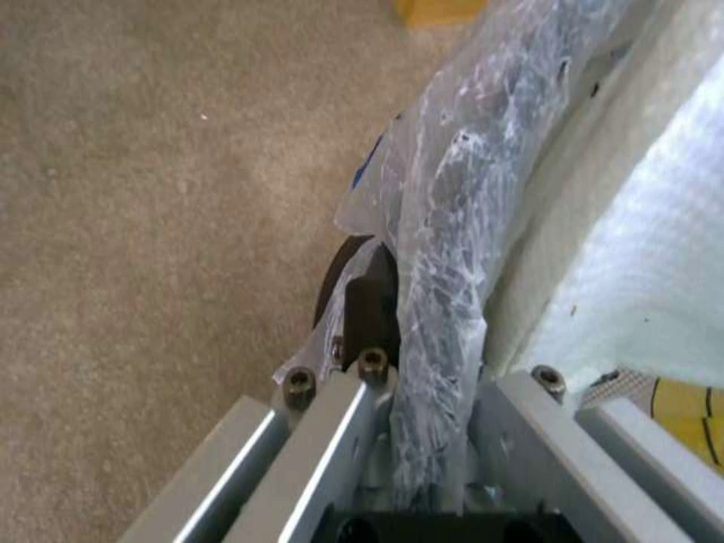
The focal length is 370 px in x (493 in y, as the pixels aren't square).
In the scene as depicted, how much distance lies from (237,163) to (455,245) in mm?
394

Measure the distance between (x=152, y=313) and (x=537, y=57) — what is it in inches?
14.81

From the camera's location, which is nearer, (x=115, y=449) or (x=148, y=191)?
(x=115, y=449)

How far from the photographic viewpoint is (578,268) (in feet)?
0.315

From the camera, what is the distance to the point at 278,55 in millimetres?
506

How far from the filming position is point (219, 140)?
17.29 inches

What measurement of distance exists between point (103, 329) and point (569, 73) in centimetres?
39.7

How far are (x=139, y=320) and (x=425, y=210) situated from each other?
1.149 ft

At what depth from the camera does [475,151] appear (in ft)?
0.304

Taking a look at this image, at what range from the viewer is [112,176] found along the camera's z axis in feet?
1.273

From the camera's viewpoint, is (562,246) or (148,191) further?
(148,191)

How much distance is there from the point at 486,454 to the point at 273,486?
0.058 metres

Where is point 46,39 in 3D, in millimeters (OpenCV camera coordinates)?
(-353, -198, 409)

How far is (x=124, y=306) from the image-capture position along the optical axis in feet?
1.170

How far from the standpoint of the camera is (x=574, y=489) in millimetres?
68

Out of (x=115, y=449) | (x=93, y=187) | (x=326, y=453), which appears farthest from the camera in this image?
(x=93, y=187)

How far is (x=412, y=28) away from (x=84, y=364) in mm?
571

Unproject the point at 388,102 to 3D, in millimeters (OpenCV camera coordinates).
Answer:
(41, -192, 544)

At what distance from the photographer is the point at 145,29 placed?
0.453m

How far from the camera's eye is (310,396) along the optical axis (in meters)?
0.095

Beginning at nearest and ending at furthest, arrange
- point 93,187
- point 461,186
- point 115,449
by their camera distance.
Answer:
point 461,186 < point 115,449 < point 93,187

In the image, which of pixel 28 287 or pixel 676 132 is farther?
pixel 28 287

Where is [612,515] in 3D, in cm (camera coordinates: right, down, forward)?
(4.2, 3.0, 6.1)
